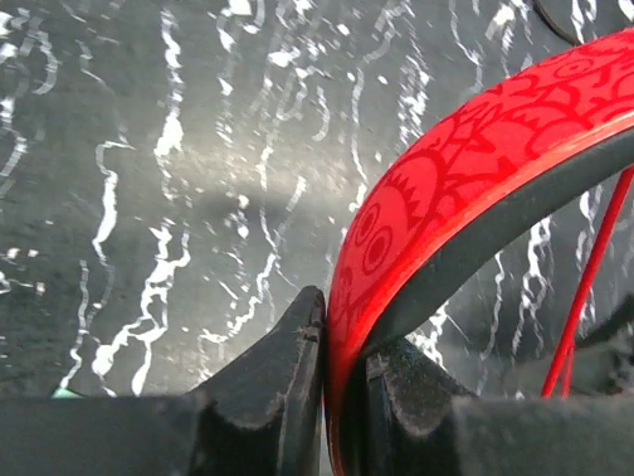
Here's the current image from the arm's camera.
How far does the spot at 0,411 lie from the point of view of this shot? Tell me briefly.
1.4 inches, roughly.
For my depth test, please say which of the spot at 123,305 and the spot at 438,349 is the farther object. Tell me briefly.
The more distant is the spot at 438,349.
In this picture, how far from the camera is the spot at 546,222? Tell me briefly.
Looks like 19.0 inches.
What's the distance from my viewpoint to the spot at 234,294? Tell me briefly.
Its depth is about 16.1 inches.
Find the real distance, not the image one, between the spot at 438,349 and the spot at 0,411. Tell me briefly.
Looks like 17.7 inches.
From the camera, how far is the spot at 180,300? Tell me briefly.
15.6 inches, roughly.
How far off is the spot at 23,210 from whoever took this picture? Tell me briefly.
About 14.4 inches from the camera.
